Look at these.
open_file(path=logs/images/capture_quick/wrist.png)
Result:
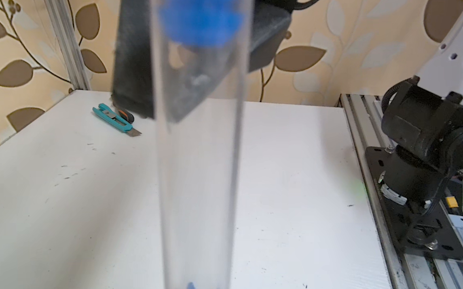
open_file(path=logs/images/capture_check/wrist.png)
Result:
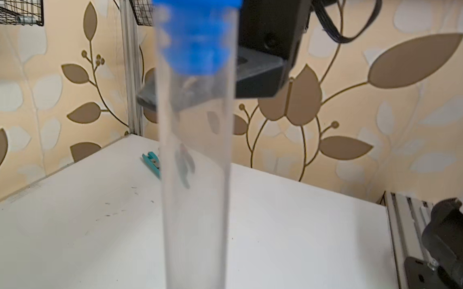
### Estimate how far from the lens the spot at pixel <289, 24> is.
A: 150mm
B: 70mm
A

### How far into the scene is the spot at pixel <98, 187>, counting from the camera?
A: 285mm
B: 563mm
B

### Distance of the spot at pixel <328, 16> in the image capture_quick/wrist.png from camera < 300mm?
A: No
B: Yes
A

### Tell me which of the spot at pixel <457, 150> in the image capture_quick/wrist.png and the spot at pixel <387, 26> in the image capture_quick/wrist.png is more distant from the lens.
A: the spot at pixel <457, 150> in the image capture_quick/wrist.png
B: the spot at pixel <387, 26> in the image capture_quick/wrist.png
B

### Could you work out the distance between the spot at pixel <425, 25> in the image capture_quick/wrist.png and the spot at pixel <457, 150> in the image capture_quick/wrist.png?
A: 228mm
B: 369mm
B

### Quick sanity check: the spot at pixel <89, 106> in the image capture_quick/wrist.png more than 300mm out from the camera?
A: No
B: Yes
B

